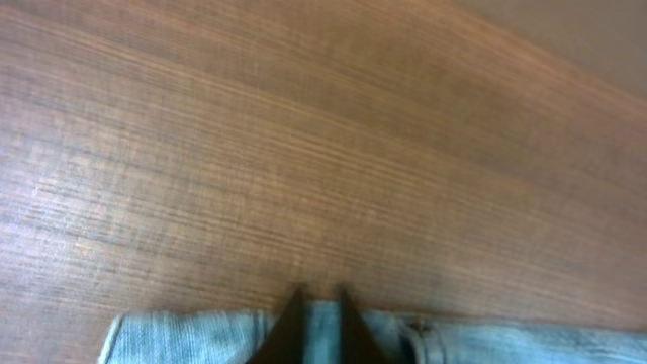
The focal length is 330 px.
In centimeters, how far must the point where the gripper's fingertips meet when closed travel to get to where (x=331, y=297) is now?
3.0

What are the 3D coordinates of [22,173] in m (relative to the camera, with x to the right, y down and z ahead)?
(-0.098, -0.003, 0.106)

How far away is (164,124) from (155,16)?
50 millimetres

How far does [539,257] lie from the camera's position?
0.518ft

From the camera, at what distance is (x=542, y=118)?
0.614 feet

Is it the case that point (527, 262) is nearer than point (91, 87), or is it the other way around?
point (91, 87)

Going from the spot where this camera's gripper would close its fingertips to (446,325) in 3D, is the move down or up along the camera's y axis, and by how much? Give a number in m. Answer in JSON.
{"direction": "down", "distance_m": 0.024}

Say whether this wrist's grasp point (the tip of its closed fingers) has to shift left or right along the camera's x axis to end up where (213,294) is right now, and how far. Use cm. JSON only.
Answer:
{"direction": "left", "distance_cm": 3.7}

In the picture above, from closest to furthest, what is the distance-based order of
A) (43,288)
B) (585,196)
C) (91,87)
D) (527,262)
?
(43,288), (91,87), (527,262), (585,196)

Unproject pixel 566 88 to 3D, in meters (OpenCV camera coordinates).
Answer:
(0.151, -0.059, 0.202)

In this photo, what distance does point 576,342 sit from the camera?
15.0 centimetres

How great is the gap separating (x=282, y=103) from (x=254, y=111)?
13mm

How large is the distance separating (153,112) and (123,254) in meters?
0.05

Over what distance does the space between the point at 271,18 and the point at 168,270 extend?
11.7cm

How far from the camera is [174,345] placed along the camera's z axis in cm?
10.4

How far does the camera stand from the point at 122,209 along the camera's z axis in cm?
11.1

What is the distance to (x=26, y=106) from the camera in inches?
4.40

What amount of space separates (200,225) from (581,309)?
7.05 inches

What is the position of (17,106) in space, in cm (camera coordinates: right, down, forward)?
(-10.5, -2.6, 11.1)

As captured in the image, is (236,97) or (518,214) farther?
(518,214)

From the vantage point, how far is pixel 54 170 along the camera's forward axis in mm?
108

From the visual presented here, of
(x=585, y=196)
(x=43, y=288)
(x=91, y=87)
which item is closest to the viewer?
(x=43, y=288)

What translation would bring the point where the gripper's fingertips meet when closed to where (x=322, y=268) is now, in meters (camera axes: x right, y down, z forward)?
(0.000, -0.001, 0.030)

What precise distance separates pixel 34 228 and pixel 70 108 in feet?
0.14

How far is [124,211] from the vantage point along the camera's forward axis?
0.11 meters

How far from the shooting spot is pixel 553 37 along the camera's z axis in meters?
0.19

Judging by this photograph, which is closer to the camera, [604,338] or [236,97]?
[236,97]
